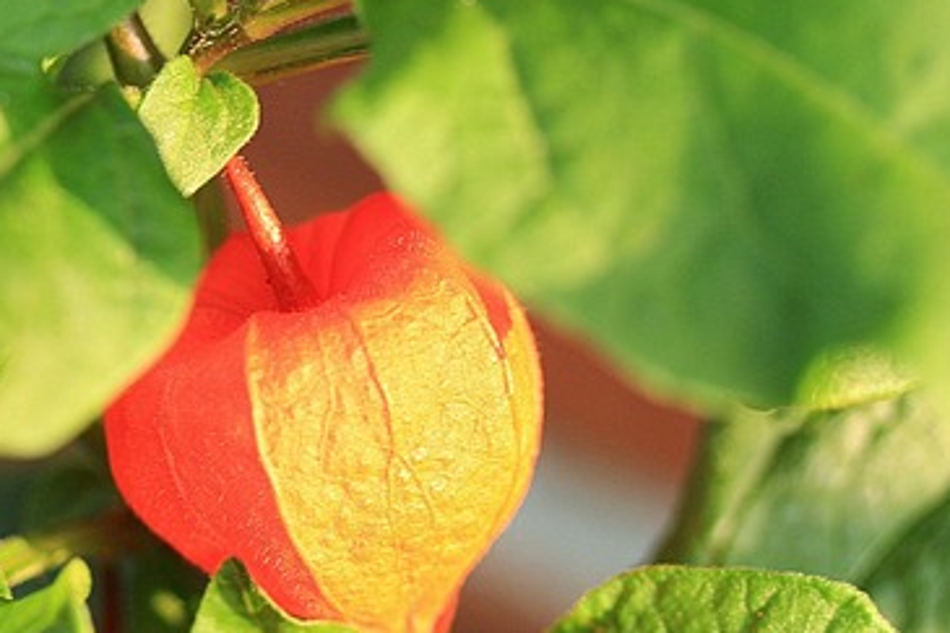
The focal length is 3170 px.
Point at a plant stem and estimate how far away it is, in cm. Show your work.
Pixel: (269, 238)
Edges: (232, 157), (305, 308)
Size in pixels = sqrt((305 - 232)^2 + (308 - 157)^2) = 168 px
Real size ≈ 1.8 cm
Distance = focal length * real size / size in pixels = 3170 * 1.8 / 168 = 34.0 cm
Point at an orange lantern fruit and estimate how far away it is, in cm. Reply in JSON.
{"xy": [337, 418], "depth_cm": 32.9}
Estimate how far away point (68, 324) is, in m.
0.273
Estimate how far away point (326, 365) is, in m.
0.327
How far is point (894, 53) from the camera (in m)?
0.270
